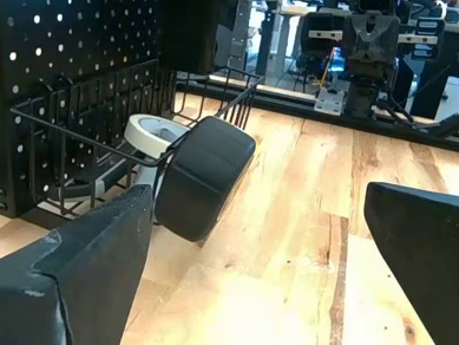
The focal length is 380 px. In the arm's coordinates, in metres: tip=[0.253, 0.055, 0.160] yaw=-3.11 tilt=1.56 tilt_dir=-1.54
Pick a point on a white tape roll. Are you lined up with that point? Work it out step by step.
White tape roll: at (151, 131)
Going straight down, the gripper lands: below the picture
Gap right in the picture ≈ -0.083 m
Gap up in the picture ≈ 0.298 m
Picture right, in the arm's axes = (cos(yaw), sin(yaw)) = (cos(-3.11), sin(-3.11)) = (-1.000, -0.032)
Picture up, in the arm's axes = (-sin(yaw), cos(yaw)) = (0.032, -1.000)
Move = gap right × picture right + gap up × picture up = -0.083 × (-1.000, -0.032) + 0.298 × (0.032, -1.000) = (0.093, -0.295) m
Target = tip + move = (0.253, 0.055) + (0.093, -0.295) = (0.346, -0.240) m
Length of the move = √(0.093² + (-0.295)²) = 0.309 m
Lined up (within 0.02 m)? 0.309 ≥ 0.02, so no
